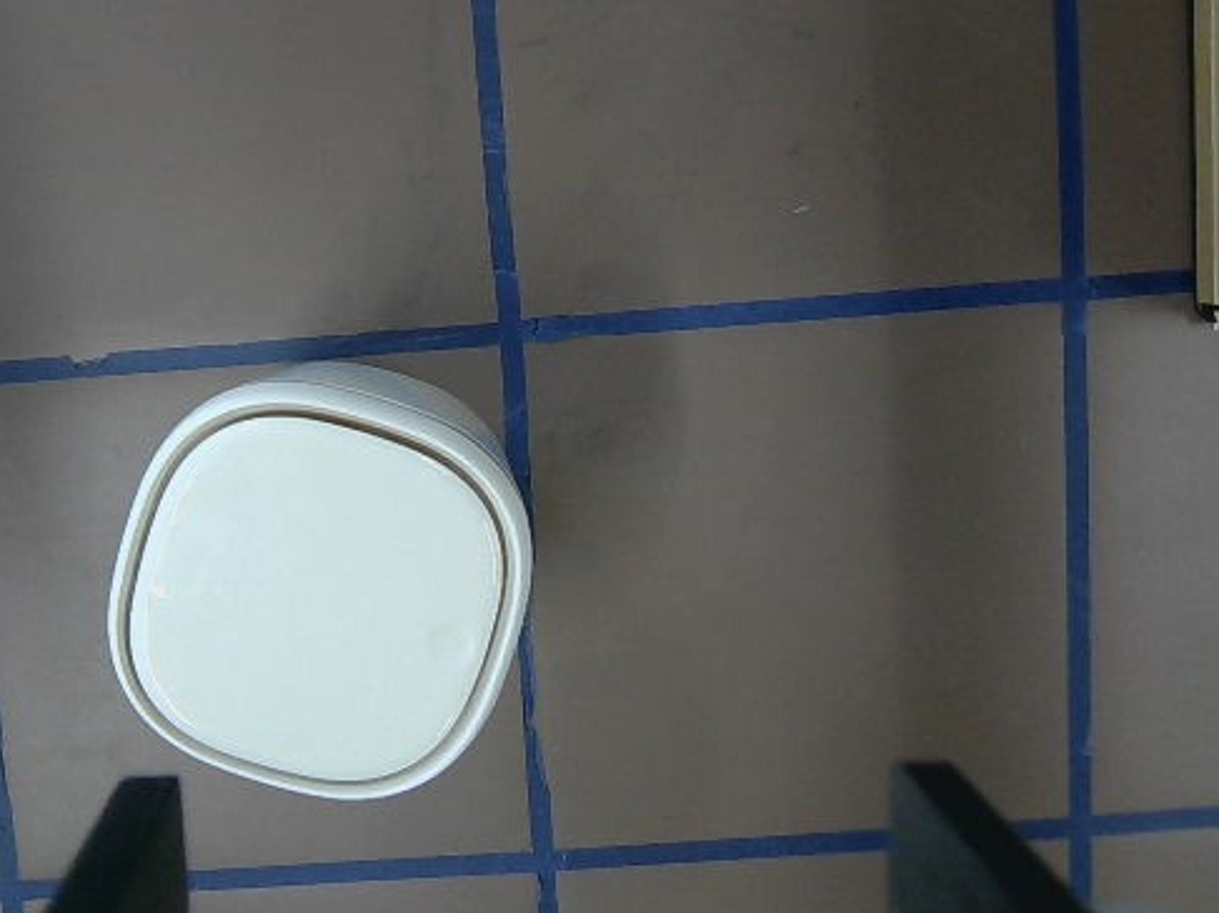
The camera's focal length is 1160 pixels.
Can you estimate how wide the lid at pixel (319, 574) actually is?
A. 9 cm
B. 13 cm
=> B. 13 cm
